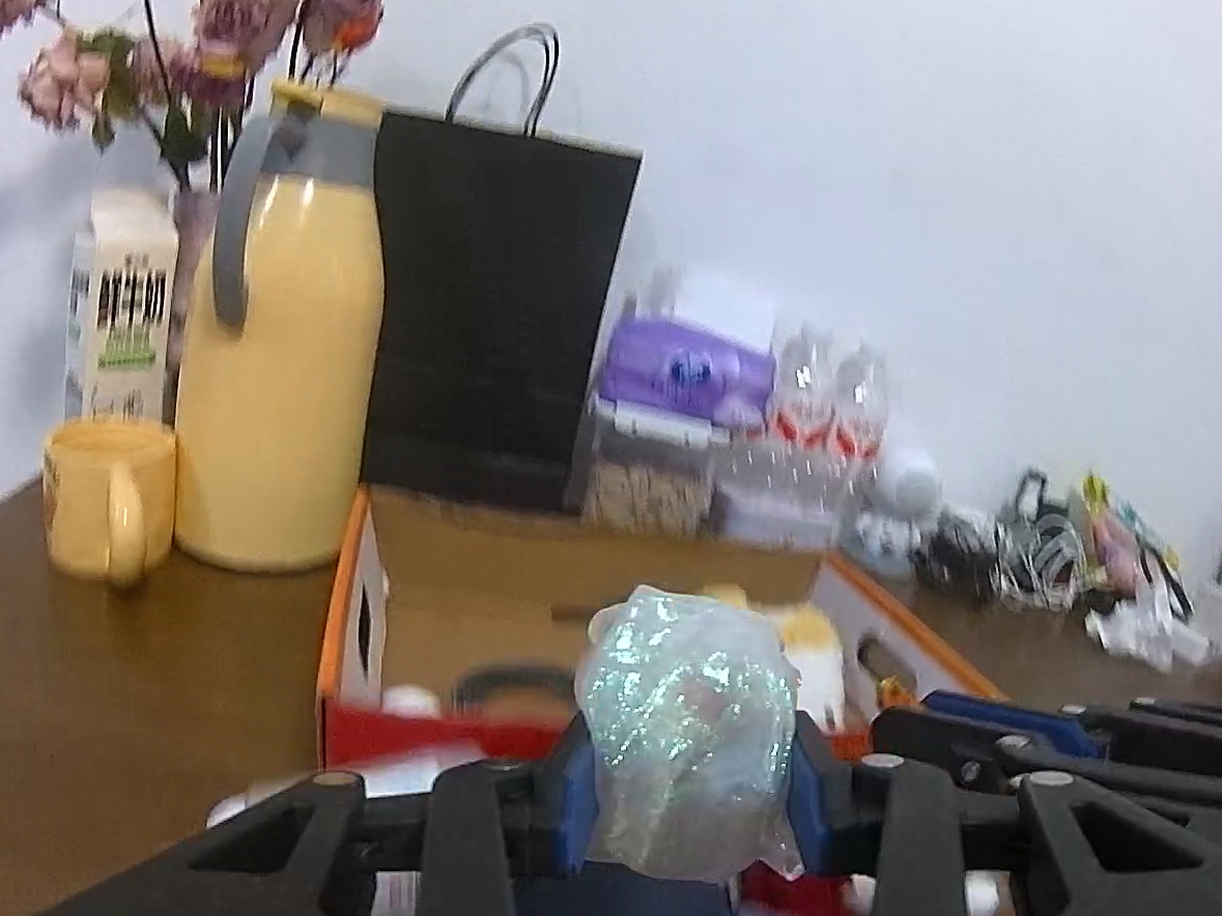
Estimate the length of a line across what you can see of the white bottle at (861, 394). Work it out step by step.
Physical size ≈ 12.2 cm
Edges: (858, 461), (864, 345)
Apparent size = √((864 − 858)² + (461 − 345)²) = 116 px
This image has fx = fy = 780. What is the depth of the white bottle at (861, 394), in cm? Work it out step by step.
Depth = focal length × physical size ÷ apparent size = 780 × 12.2 ÷ 116 = 82.0 cm
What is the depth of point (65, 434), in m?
0.379
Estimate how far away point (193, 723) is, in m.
0.301
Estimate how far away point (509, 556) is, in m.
0.488
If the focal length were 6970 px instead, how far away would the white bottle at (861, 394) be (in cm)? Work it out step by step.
Depth = focal length × physical size ÷ apparent size = 6970 × 12.2 ÷ 116 = 733.1 cm
